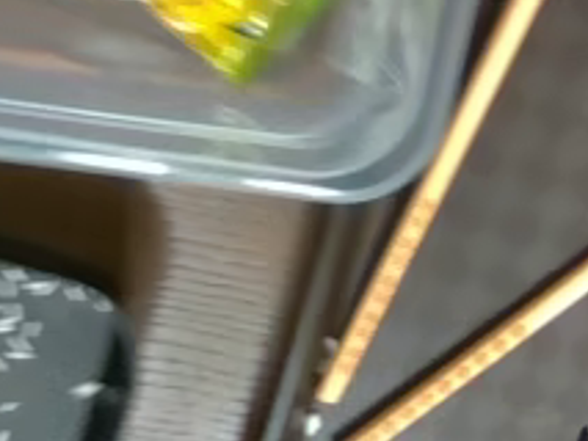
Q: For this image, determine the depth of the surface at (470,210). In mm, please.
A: Roughly 281 millimetres from the viewpoint.
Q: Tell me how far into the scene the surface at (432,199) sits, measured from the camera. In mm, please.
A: Estimated at 267 millimetres.
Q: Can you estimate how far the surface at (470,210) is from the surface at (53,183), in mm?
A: Roughly 128 millimetres in a straight line.
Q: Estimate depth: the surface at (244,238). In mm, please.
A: That's 280 millimetres.
